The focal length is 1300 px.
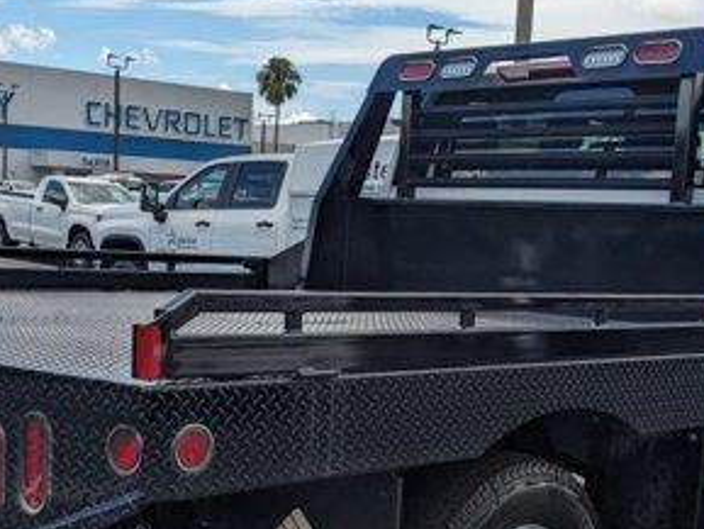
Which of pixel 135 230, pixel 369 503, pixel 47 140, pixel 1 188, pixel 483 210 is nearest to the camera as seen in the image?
pixel 369 503

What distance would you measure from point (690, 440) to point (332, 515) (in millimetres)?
1467

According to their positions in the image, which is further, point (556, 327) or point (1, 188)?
point (1, 188)

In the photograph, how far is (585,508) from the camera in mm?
3636

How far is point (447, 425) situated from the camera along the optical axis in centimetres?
312

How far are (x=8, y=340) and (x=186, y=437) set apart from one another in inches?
42.3

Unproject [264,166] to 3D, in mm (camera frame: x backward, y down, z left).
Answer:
(-15779, -1166, 1056)

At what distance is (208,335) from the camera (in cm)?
268

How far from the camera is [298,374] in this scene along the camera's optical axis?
111 inches

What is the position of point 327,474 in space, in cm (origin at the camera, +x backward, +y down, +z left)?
(-286, 46, 5)

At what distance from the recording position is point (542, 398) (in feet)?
11.1

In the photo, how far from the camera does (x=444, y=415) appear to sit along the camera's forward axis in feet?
10.2

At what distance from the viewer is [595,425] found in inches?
154

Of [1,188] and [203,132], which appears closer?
[1,188]

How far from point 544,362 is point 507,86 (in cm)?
232

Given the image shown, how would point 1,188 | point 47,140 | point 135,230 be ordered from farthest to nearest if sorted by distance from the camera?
1. point 47,140
2. point 1,188
3. point 135,230

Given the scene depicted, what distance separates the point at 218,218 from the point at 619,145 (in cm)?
1117

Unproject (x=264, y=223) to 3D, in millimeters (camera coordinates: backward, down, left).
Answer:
(-15589, -488, 1046)

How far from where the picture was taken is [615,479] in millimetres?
4159

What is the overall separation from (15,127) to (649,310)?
54.3 meters

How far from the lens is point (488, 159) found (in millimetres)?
5631

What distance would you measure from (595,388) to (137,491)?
58.5 inches

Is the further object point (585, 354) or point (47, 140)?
point (47, 140)
